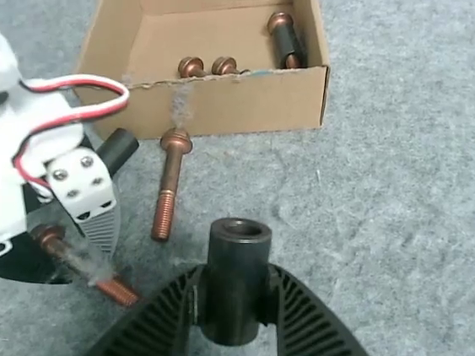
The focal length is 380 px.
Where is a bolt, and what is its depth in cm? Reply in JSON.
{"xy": [175, 142], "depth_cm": 24.3}
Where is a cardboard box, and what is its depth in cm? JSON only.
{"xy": [138, 40], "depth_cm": 32.2}
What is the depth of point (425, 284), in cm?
19.6
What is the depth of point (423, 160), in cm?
23.9
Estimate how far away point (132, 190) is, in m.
0.240
